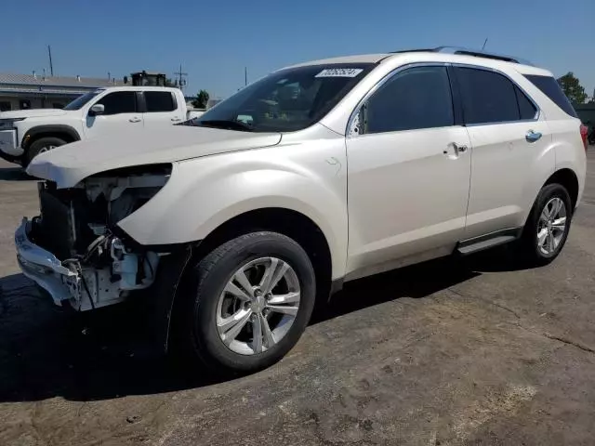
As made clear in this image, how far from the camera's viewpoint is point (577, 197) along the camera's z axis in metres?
5.16

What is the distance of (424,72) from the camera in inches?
150

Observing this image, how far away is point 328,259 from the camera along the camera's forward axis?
3.22m

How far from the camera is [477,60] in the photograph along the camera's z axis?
4277 millimetres

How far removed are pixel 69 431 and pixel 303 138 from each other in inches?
76.8

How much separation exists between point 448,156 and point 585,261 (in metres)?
2.51

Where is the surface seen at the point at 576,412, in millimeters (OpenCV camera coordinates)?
(1431, 969, 2697)

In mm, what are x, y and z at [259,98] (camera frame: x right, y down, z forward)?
(-283, -939, 3953)

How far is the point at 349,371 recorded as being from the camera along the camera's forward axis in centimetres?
306

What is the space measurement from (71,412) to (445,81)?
10.8ft

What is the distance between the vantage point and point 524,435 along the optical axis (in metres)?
2.51

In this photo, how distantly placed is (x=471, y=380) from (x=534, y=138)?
2412 mm

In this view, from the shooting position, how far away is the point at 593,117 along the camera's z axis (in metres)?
39.5

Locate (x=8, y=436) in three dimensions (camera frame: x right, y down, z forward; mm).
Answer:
(-1338, 989, 2441)

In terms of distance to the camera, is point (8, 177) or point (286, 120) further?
point (8, 177)

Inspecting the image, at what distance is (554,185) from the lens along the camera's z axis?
480cm

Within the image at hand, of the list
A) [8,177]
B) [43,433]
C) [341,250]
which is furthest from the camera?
[8,177]

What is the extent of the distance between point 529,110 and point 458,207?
4.54ft

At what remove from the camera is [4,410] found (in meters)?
2.64

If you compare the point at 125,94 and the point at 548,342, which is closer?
the point at 548,342

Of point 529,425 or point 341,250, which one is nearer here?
point 529,425

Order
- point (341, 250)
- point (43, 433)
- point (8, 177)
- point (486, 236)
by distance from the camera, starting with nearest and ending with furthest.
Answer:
point (43, 433) → point (341, 250) → point (486, 236) → point (8, 177)

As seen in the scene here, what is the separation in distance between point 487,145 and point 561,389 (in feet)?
6.24
